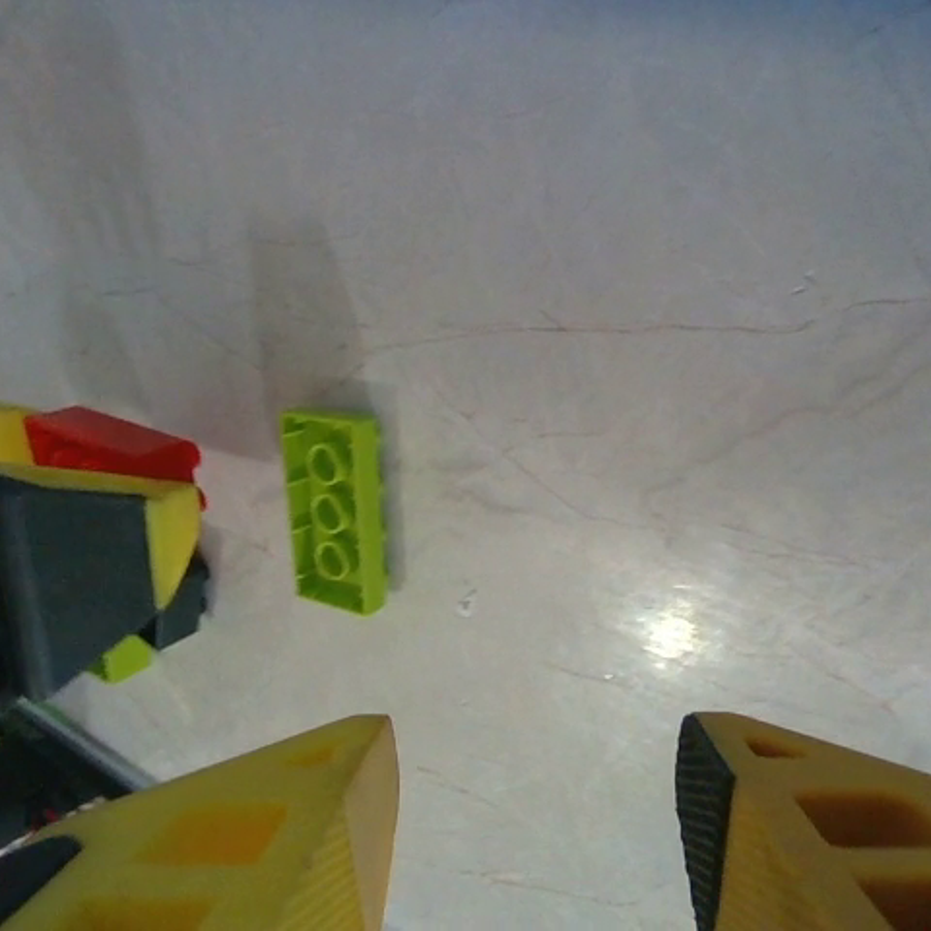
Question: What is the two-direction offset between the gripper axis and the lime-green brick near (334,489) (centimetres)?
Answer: 6.3 centimetres left / 4.0 centimetres down

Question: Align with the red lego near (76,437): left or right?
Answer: left

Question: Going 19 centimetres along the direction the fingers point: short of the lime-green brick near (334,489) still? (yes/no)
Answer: no

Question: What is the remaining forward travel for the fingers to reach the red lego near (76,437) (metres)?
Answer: 0.153 metres

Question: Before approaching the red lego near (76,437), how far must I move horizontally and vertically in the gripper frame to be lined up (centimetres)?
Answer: 14.6 centimetres left / 2.5 centimetres down

